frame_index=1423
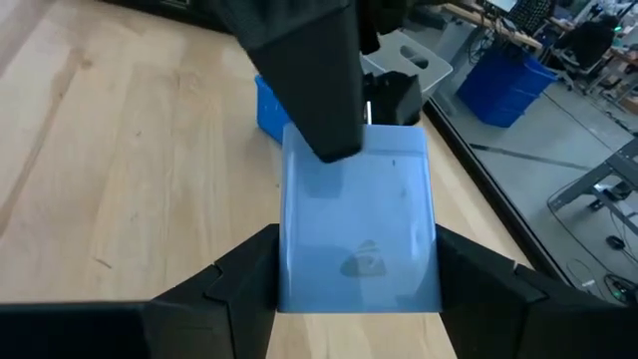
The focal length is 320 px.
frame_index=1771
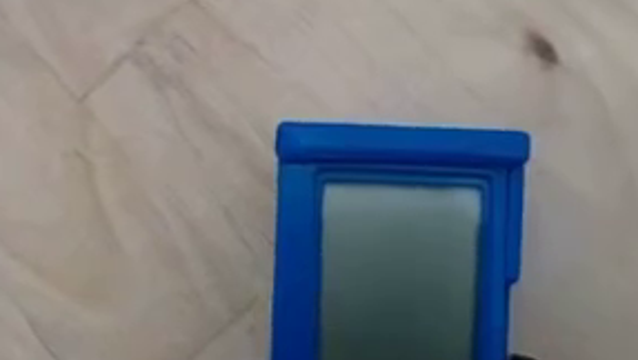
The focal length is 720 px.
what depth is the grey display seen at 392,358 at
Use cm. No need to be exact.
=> 9 cm
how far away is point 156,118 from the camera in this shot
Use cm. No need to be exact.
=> 10 cm
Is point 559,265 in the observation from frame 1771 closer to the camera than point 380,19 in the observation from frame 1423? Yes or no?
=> Yes
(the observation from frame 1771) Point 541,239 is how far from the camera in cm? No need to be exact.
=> 9 cm
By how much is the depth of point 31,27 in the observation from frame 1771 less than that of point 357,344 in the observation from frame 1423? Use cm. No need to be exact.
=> 13 cm
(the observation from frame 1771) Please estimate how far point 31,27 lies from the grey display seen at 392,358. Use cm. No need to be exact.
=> 7 cm
